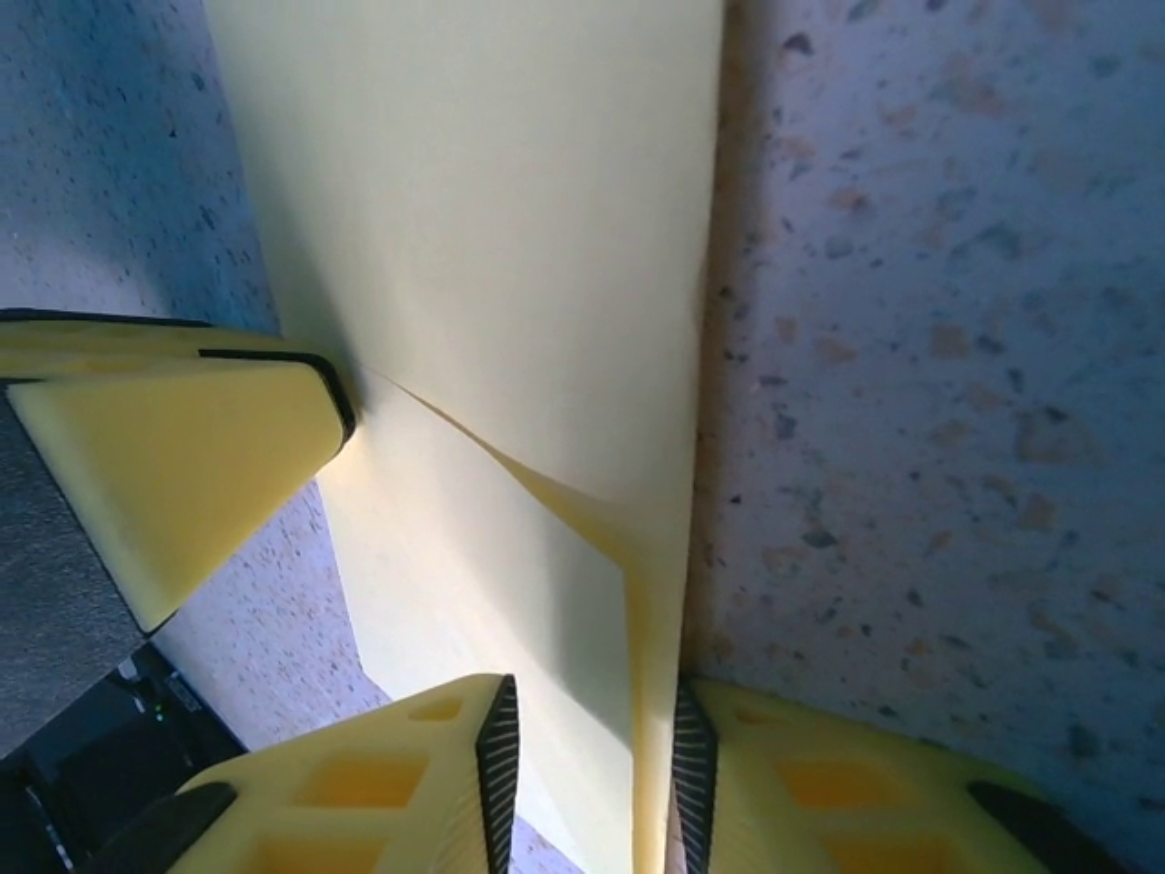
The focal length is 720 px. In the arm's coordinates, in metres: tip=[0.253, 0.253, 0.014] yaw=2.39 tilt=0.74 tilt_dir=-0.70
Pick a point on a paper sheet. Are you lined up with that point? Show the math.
Paper sheet: pixel (479, 173)
Spot straight below the gripper: (628, 679)
Gap right in the picture ≈ -0.023 m
Gap up in the picture ≈ 0.064 m
Picture right, in the arm's axes = (cos(yaw), sin(yaw)) = (cos(2.39), sin(2.39)) = (-0.731, 0.683)
Picture up, in the arm's axes = (-sin(yaw), cos(yaw)) = (-0.683, -0.731)
Move = gap right · picture right + gap up · picture up = -0.023 · (-0.731, 0.683) + 0.064 · (-0.683, -0.731) = (-0.027, -0.062) m
Goal = tip + move = (0.253, 0.253) + (-0.027, -0.062) = (0.226, 0.191) m
Distance to move = √((-0.027)² + (-0.062)²) = 0.068 m
Lined up (within 0.02 m)? 0.068 ≥ 0.02, so no
